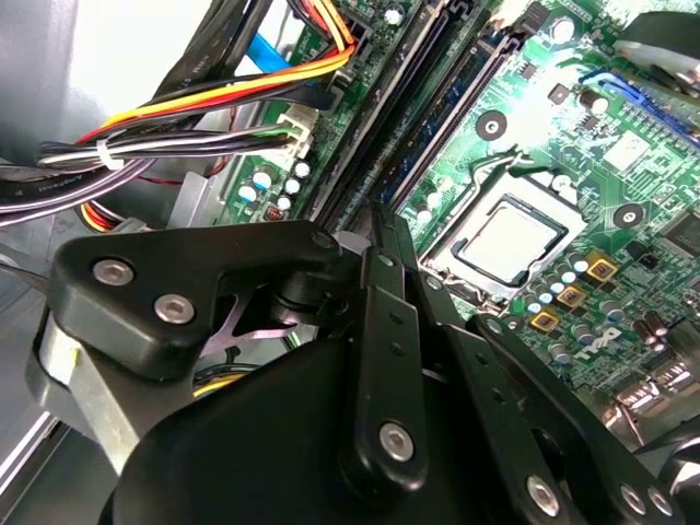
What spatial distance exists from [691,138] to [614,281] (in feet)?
0.246

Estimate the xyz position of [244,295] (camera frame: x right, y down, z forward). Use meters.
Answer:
(-0.025, 0.009, 0.102)

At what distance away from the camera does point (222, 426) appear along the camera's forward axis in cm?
6.2

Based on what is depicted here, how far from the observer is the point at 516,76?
0.523 feet

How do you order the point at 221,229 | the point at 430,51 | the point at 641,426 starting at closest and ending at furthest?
the point at 221,229
the point at 430,51
the point at 641,426

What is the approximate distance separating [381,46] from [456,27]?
2.7 cm

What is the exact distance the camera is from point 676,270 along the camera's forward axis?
199mm

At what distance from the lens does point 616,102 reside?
0.529 ft

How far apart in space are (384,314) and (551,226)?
0.124 metres

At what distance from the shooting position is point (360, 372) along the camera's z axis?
75 mm

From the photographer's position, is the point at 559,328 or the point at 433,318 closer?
the point at 433,318

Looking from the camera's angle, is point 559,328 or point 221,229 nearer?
point 221,229

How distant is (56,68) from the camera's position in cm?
19.1

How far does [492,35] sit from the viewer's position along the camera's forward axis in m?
0.136

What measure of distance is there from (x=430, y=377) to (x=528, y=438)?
2.4 centimetres

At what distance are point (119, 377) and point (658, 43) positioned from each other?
0.469ft

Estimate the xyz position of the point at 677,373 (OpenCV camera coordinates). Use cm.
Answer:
(17.3, 6.0, 22.5)

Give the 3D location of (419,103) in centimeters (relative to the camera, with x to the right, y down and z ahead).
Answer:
(2.7, -5.9, 16.3)

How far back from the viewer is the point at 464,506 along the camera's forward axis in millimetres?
68

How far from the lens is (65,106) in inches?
7.87

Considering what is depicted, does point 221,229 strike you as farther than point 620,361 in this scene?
No

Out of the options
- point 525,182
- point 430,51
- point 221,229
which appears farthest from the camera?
point 525,182

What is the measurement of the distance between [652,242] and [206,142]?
192mm
